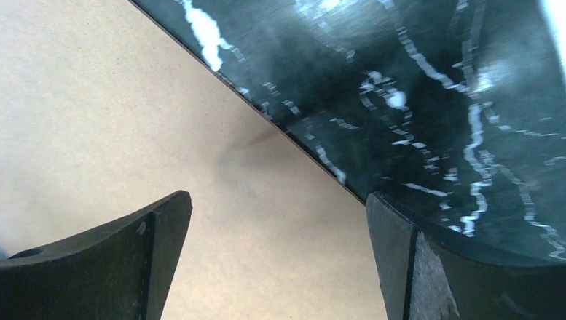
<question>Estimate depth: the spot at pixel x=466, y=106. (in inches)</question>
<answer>Estimated at 4.7 in.</answer>
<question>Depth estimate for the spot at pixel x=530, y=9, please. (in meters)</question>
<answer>The spot at pixel x=530, y=9 sits about 0.099 m away.</answer>
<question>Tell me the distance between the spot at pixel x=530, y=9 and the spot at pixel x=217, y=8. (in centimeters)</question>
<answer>Around 11.3 cm.</answer>
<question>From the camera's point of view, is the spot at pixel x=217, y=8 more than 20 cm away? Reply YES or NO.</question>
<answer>NO</answer>
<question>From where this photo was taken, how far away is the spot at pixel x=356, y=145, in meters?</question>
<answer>Roughly 0.141 m from the viewpoint.</answer>
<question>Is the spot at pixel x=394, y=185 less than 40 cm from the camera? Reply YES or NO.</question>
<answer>YES</answer>
